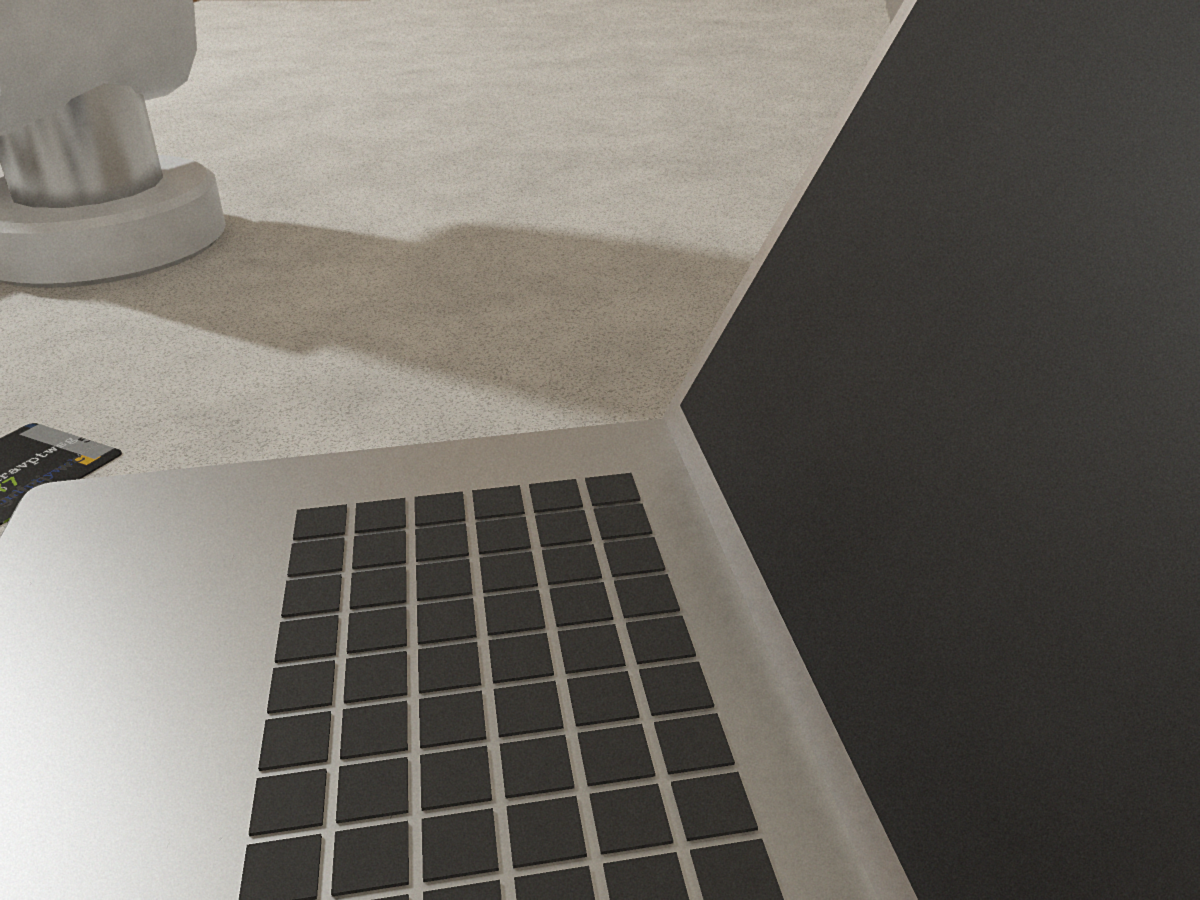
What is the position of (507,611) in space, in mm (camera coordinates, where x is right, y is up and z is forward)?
(-26, -45, 297)

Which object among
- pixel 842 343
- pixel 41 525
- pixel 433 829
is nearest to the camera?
pixel 433 829

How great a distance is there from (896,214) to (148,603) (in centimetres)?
24.0

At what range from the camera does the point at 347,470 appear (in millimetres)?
366

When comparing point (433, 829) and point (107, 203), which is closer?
point (433, 829)

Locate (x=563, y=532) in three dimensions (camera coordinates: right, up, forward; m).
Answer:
(-0.011, -0.026, 0.329)

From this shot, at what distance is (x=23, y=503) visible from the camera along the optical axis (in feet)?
1.16

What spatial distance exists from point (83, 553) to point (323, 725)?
0.12 m

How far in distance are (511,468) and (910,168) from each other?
0.16 meters

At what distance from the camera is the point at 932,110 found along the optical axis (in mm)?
294

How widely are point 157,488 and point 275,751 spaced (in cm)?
14.1

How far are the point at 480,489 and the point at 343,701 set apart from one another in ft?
0.33

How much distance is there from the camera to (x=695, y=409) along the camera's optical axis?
1.210ft

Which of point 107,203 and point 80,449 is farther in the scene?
point 107,203

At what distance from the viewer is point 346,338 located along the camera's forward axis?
1.604 ft

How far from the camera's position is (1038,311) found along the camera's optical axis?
0.23 m

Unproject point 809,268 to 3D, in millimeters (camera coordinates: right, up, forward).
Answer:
(65, 56, 328)

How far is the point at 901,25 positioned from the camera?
1.073 feet

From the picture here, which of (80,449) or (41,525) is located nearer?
(41,525)

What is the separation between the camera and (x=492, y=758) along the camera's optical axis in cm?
25.2

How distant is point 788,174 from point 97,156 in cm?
41.1

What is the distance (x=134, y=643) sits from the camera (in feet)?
0.95

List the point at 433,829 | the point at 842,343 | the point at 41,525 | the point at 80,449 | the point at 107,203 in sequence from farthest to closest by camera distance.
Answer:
1. the point at 107,203
2. the point at 80,449
3. the point at 41,525
4. the point at 842,343
5. the point at 433,829
